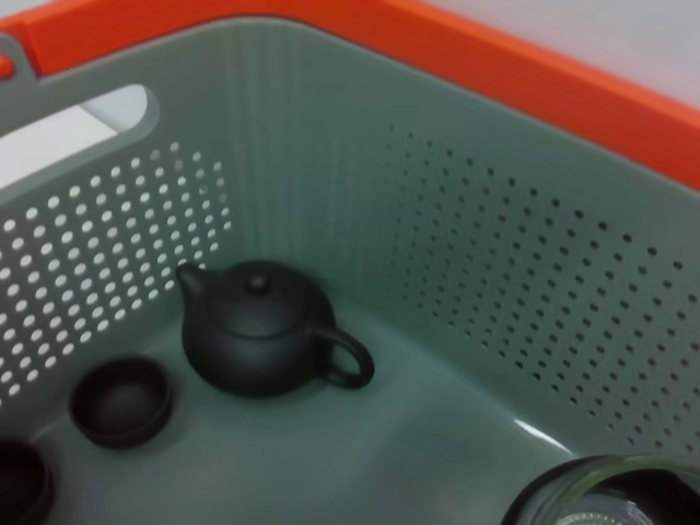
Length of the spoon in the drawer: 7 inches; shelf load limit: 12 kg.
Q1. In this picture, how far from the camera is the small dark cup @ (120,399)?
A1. Approximately 13.7 inches

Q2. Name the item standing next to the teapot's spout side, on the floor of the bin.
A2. A small dark cup.

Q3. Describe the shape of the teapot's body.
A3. The teapot's body is rounded and squat.

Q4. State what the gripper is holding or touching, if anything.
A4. The gripper doesn't appear to be holding or touching anything in view.

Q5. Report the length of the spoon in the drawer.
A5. 7 inches.

